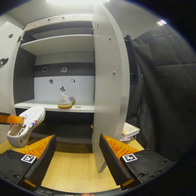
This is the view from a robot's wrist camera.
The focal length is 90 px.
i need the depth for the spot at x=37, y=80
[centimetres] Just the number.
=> 56.0
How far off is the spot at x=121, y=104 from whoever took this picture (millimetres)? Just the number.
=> 135
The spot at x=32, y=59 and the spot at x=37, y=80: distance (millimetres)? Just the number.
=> 216
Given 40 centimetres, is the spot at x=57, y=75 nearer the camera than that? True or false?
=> False
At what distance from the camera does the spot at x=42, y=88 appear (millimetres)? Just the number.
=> 582
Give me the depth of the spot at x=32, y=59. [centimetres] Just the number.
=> 47.0
